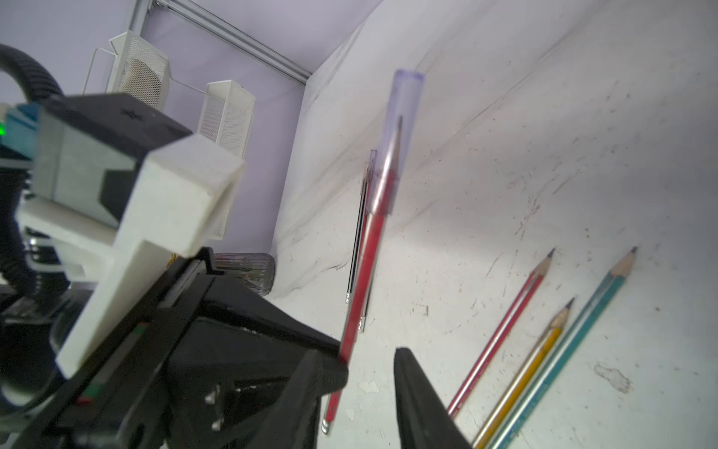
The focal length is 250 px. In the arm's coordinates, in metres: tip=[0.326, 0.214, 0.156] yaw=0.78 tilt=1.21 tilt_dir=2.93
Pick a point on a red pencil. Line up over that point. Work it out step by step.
Red pencil: at (537, 275)
Spot straight below the gripper: (525, 357)
Gap right in the picture ≈ 0.020 m
Gap up in the picture ≈ 0.046 m
Picture right, in the arm's axes = (cos(yaw), sin(yaw)) = (cos(0.78), sin(0.78)) = (0.711, 0.703)
Picture up, in the arm's axes = (-sin(yaw), cos(yaw)) = (-0.703, 0.711)
Move = gap right × picture right + gap up × picture up = 0.020 × (0.711, 0.703) + 0.046 × (-0.703, 0.711) = (-0.018, 0.047) m
New position = tip + move = (0.326, 0.214) + (-0.018, 0.047) = (0.308, 0.261) m
Distance to move = √((-0.018)² + 0.047²) = 0.050 m
Lined up before moving (within 0.02 m)? 0.050 ≥ 0.02, so no
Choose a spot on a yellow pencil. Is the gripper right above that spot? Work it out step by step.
Yellow pencil: at (549, 335)
Spot straight below the gripper: (525, 357)
Gap right in the picture ≈ 0.018 m
Gap up in the picture ≈ 0.011 m
Picture right, in the arm's axes = (cos(yaw), sin(yaw)) = (cos(0.78), sin(0.78)) = (0.711, 0.703)
Picture up, in the arm's axes = (-sin(yaw), cos(yaw)) = (-0.703, 0.711)
Move = gap right × picture right + gap up × picture up = 0.018 × (0.711, 0.703) + 0.011 × (-0.703, 0.711) = (0.005, 0.020) m
New position = tip + move = (0.326, 0.214) + (0.005, 0.020) = (0.331, 0.234) m
Distance to move = √(0.005² + 0.020²) = 0.021 m
Lined up (within 0.02 m)? 0.021 ≥ 0.02, so no
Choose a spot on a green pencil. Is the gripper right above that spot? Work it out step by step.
Green pencil: at (614, 279)
Spot straight below the gripper: (525, 357)
Gap right in the picture ≈ 0.056 m
Gap up in the picture ≈ 0.037 m
Picture right, in the arm's axes = (cos(yaw), sin(yaw)) = (cos(0.78), sin(0.78)) = (0.711, 0.703)
Picture up, in the arm's axes = (-sin(yaw), cos(yaw)) = (-0.703, 0.711)
Move = gap right × picture right + gap up × picture up = 0.056 × (0.711, 0.703) + 0.037 × (-0.703, 0.711) = (0.014, 0.066) m
New position = tip + move = (0.326, 0.214) + (0.014, 0.066) = (0.340, 0.280) m
Distance to move = √(0.014² + 0.066²) = 0.067 m
Lined up (within 0.02 m)? 0.067 ≥ 0.02, so no
